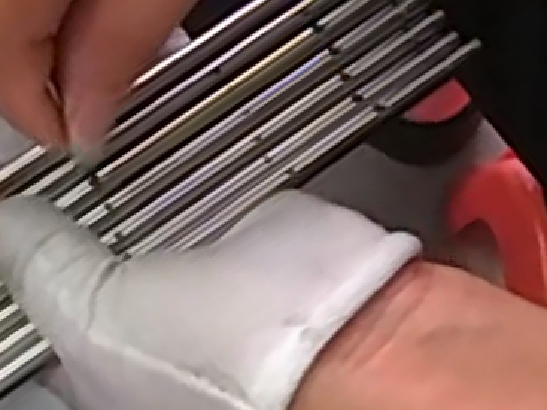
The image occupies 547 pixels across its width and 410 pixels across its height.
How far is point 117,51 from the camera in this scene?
260mm

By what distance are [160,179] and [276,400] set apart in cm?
9.1

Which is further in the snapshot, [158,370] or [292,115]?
[292,115]

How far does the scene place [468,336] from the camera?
257 millimetres

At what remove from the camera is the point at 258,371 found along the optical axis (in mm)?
242

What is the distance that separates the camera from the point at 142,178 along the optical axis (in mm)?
309

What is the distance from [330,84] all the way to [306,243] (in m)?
0.07

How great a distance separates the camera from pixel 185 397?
9.66 inches

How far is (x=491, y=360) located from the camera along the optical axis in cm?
25.4

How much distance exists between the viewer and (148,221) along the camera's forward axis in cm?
30.5

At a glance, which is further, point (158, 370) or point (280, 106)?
point (280, 106)

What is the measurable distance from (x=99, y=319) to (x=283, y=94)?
0.318 feet

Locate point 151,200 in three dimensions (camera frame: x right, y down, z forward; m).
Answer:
(-0.034, -0.001, 0.307)

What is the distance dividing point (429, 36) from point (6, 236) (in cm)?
13.9

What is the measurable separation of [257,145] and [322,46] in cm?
3.7

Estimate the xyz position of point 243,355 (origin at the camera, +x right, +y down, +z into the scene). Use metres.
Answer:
(-0.007, 0.033, 0.245)

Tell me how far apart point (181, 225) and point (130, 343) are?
5.7cm

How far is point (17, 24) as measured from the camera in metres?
0.24

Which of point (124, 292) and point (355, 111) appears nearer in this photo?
point (124, 292)

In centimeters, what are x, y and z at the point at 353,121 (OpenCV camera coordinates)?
(2.3, -2.4, 31.4)

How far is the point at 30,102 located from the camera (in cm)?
25.7
